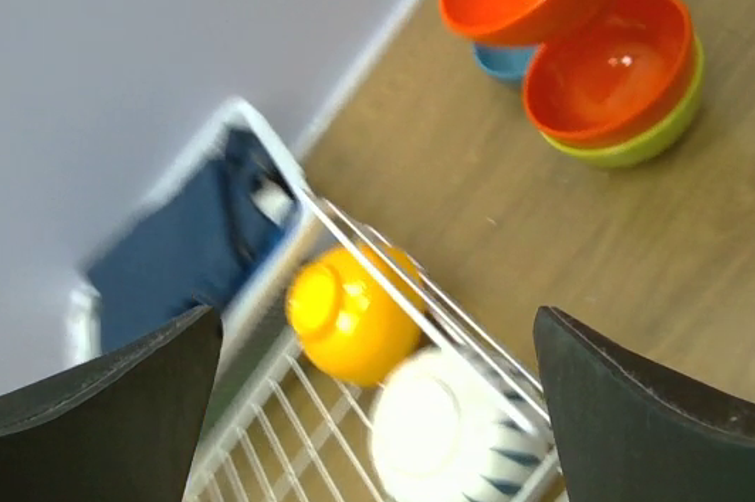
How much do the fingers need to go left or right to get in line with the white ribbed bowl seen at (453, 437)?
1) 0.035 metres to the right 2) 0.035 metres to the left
1) 0.035 metres to the right
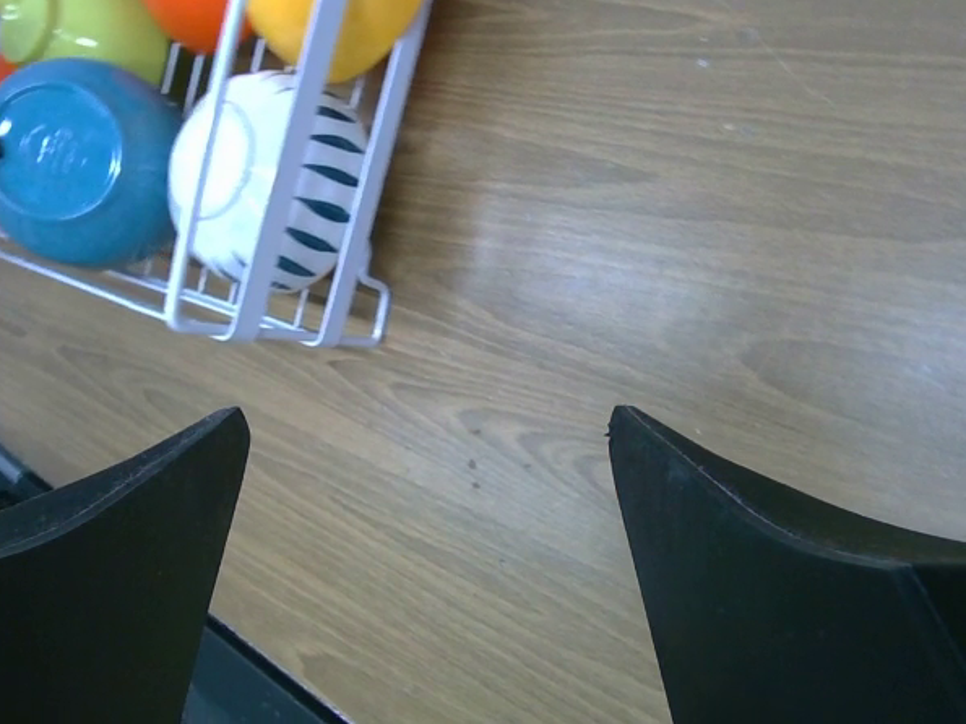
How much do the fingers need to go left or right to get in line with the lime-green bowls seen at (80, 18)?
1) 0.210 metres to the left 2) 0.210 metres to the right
1) 0.210 metres to the left
